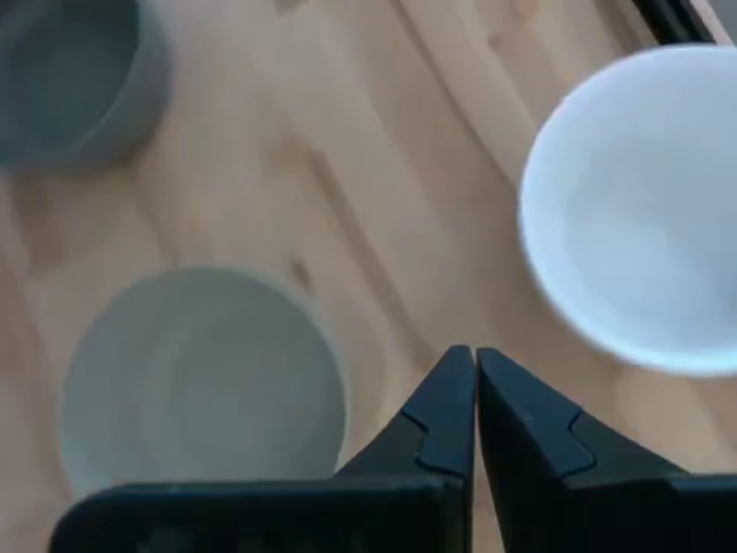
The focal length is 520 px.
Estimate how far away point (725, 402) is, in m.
0.318
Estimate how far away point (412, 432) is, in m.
0.069
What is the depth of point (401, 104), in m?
0.340
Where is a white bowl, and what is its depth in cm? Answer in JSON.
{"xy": [701, 220], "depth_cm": 29.4}
